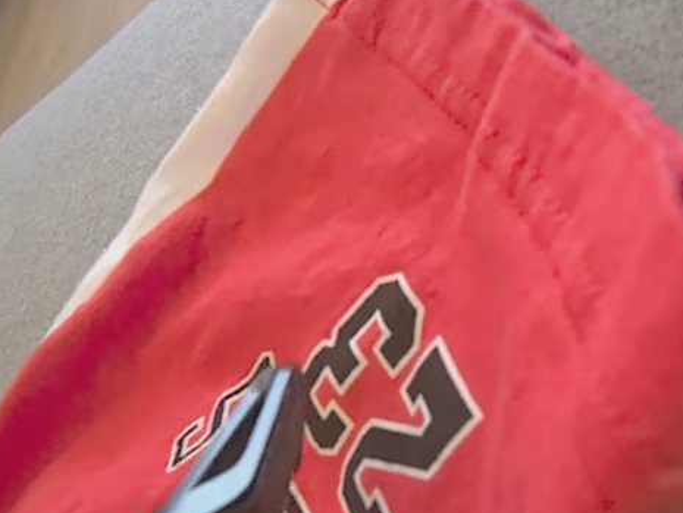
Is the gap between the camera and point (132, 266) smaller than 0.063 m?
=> No
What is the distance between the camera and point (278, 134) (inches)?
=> Roughly 5.7 in
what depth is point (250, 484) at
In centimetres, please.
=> Roughly 8.5 cm
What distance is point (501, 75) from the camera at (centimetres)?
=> Roughly 10.4 cm
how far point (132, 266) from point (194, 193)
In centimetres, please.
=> Roughly 2.0 cm
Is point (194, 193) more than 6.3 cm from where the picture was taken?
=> Yes
